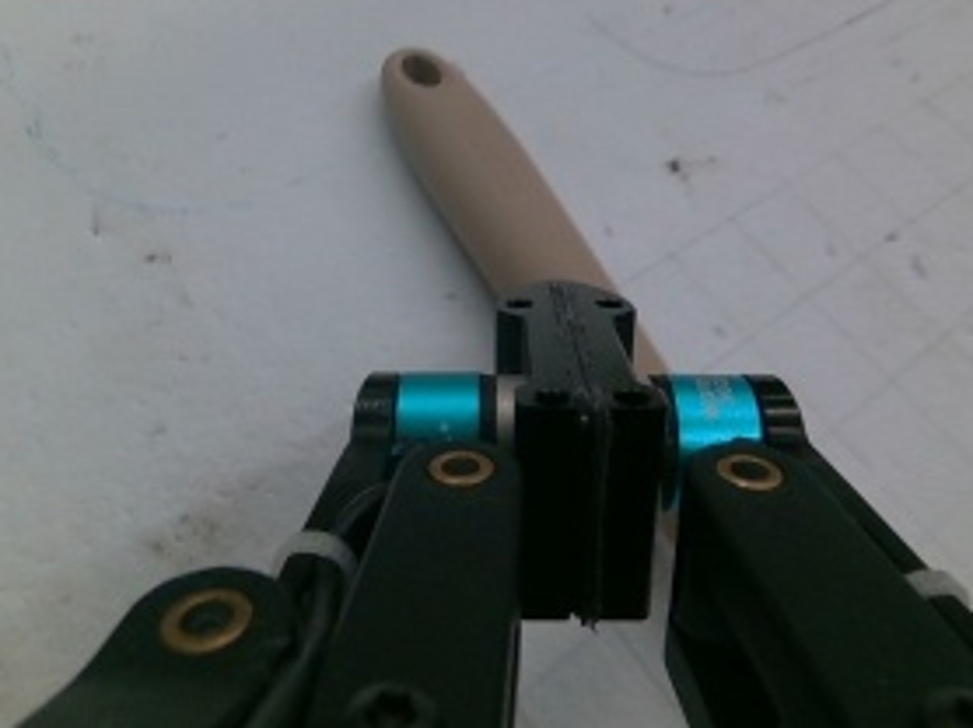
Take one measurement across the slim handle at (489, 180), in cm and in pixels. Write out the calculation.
True span ≈ 2.2 cm
Edge pixels: (441, 213), (525, 156)
Span in pixels = √((525 − 441)² + (213 − 156)²) = 102 px
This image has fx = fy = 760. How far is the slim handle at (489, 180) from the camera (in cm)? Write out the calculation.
Depth = focal length × true span ÷ span in pixels = 760 × 2.2 ÷ 102 = 16.4 cm
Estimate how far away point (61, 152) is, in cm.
15.8
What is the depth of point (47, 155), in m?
0.157
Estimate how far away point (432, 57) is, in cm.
17.3
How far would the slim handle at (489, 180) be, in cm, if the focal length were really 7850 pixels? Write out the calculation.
Depth = focal length × true span ÷ span in pixels = 7850 × 2.2 ÷ 102 = 169.3 cm
